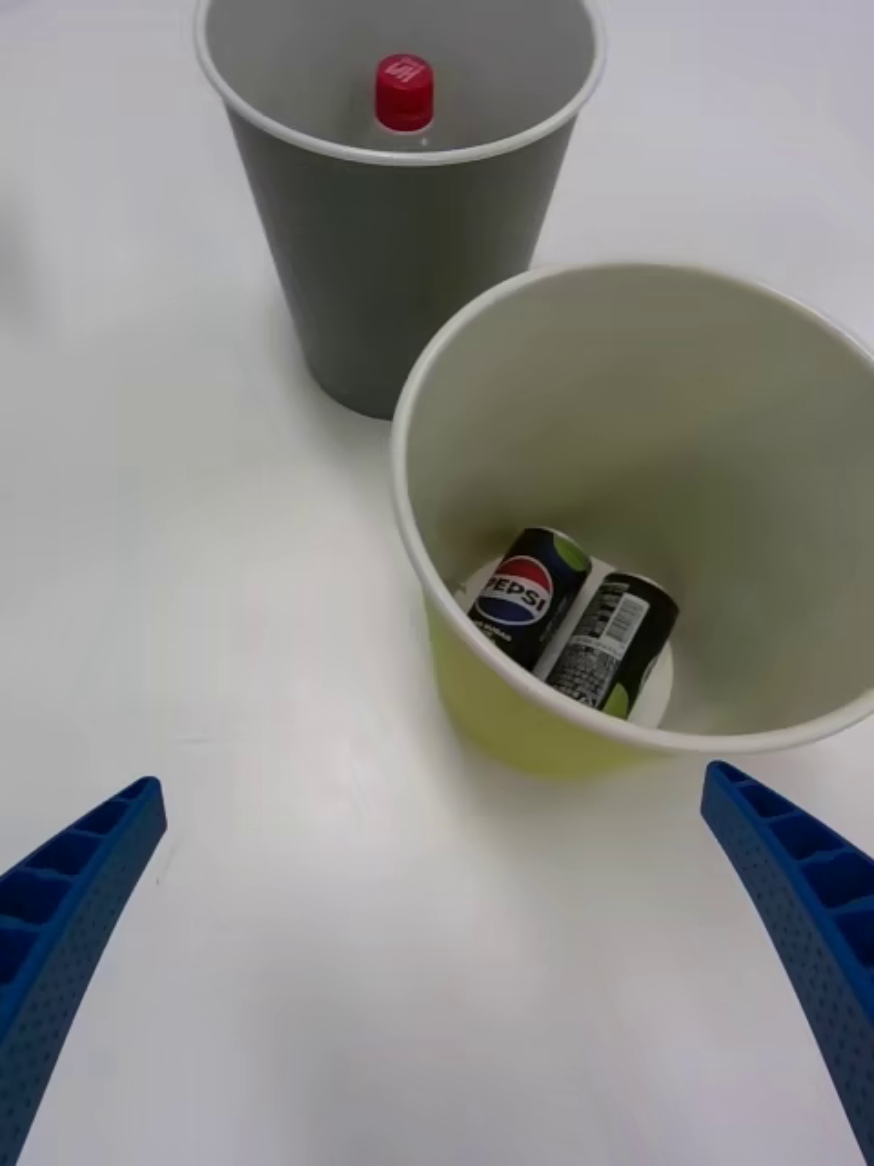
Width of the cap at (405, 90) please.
0.029 meters, roughly.
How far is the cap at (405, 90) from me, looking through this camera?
I'd say 0.361 meters.
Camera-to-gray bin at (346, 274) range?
It's 0.395 meters away.
